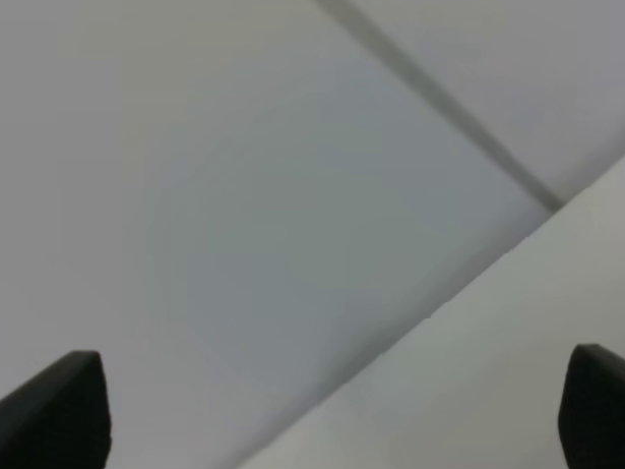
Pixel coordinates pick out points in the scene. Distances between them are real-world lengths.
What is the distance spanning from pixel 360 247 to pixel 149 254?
0.129 meters

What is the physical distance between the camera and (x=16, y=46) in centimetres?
31.4

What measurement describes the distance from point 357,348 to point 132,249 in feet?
0.538

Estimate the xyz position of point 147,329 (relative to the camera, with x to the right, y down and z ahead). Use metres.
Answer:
(-0.105, 0.061, 0.397)

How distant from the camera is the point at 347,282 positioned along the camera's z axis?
0.401 meters

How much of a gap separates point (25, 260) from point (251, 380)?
163 mm

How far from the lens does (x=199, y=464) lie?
455 millimetres

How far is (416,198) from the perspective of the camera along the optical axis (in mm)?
381

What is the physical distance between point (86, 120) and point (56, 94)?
0.063ft

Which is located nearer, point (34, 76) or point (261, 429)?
point (34, 76)

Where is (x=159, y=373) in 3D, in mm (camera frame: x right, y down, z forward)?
(-102, 93, 414)

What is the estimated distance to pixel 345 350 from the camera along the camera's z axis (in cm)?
42.5

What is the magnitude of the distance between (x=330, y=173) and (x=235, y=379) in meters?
0.162

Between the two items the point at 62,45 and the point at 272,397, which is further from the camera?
the point at 272,397

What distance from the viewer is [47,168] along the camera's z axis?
0.342 metres

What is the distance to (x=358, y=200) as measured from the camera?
376 mm

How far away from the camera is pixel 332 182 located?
0.368 meters

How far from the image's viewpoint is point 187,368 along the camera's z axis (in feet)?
1.362

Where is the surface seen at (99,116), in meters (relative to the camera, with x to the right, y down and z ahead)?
(-0.114, -0.063, 0.334)

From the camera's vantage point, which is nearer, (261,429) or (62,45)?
(62,45)

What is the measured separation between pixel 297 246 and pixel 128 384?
14.9 centimetres
